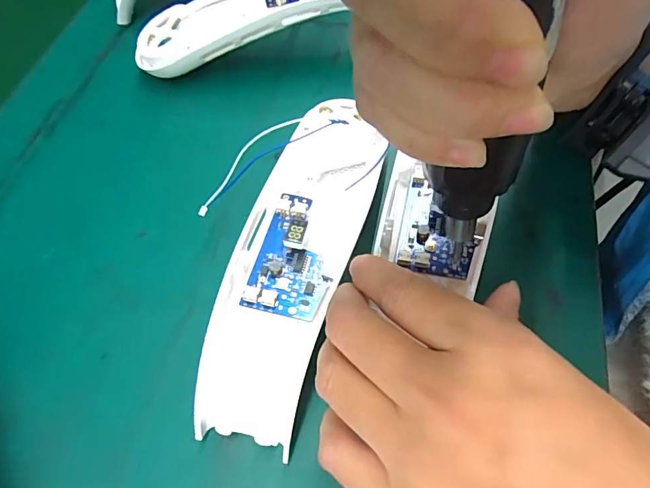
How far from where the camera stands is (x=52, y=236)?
0.854ft

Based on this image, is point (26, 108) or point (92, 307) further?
point (26, 108)

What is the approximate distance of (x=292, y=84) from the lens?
12.55 inches

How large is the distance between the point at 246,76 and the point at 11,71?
143.8 cm

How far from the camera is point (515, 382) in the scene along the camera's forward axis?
11.1 centimetres

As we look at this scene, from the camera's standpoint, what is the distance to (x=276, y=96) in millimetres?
314

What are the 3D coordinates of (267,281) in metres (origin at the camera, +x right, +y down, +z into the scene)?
(-0.024, 0.016, 0.190)

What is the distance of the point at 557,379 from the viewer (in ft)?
0.363

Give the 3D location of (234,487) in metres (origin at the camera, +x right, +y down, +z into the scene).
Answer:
(-0.039, 0.106, 0.194)

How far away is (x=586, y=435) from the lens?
105mm

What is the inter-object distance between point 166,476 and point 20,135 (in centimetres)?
23.7

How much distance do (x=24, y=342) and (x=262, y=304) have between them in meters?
0.129

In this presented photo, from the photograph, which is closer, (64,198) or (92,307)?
(92,307)

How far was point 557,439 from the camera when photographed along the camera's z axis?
105 millimetres

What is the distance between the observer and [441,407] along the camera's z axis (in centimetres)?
11.5

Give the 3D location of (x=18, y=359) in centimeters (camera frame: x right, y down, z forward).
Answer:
(-14.6, 5.5, 21.8)

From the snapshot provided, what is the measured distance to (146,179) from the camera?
278 millimetres

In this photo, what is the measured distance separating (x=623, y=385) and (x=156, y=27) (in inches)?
13.96

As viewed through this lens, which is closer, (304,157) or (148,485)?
(148,485)

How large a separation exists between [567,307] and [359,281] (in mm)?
128

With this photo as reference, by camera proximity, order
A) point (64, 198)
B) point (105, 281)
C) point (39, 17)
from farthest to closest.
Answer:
point (39, 17) → point (64, 198) → point (105, 281)

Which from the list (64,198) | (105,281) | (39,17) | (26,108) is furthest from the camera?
(39,17)

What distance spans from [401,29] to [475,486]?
0.110 metres
